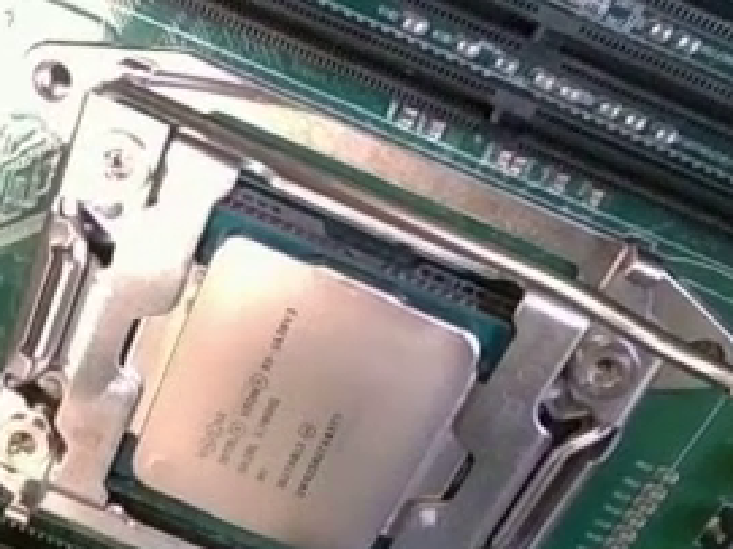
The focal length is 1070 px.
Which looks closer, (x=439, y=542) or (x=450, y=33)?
(x=450, y=33)

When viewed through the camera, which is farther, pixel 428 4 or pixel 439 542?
pixel 439 542

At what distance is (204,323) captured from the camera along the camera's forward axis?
14.3 cm

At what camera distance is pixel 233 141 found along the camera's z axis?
13.5cm

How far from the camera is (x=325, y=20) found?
130 millimetres

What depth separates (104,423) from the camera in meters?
0.15

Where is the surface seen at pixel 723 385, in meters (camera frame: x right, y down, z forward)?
(0.047, 0.015, 0.150)

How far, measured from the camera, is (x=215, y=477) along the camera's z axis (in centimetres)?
15.1

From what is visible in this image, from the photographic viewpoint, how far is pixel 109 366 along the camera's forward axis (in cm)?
14.6

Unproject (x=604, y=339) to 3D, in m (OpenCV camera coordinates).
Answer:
(0.030, 0.009, 0.144)

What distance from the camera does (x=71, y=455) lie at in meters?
0.15

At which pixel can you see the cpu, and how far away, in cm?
(304, 415), 14.6 cm

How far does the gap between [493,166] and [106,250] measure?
5.1cm

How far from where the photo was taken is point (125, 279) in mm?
141

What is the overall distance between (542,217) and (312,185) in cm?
2.9

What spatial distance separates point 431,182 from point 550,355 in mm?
27
